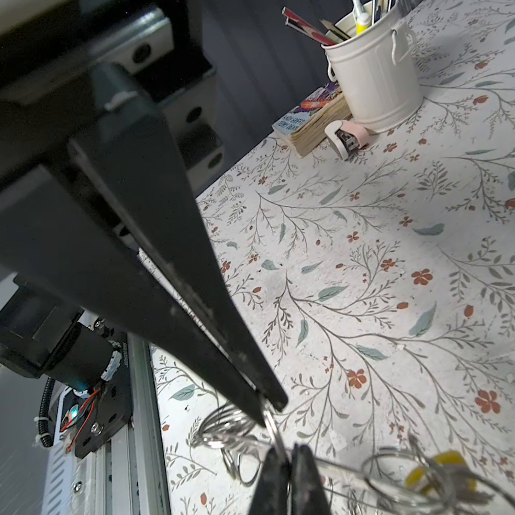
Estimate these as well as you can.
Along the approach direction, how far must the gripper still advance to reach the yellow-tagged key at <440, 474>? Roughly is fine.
65 millimetres or so.
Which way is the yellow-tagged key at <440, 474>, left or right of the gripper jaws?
right
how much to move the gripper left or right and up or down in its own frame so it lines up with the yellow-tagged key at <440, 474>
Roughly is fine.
The gripper should go 87 millimetres to the right and 103 millimetres down.
